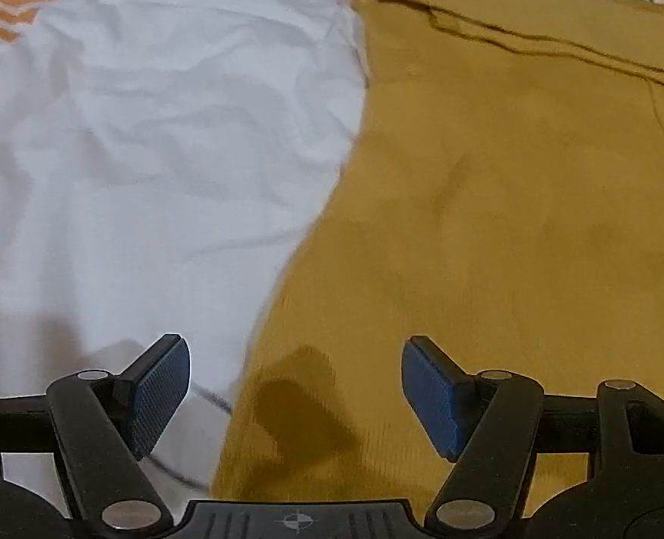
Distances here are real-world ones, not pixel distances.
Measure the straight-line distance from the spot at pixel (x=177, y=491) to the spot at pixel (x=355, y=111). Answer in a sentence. The actual distance between the spot at pixel (x=177, y=491) and the spot at pixel (x=355, y=111) is close to 0.200 metres.
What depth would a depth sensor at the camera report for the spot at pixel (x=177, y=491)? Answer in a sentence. The distance between the lens and the spot at pixel (x=177, y=491) is 0.167 metres.
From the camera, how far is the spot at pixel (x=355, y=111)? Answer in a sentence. The distance between the lens and the spot at pixel (x=355, y=111) is 0.281 metres.
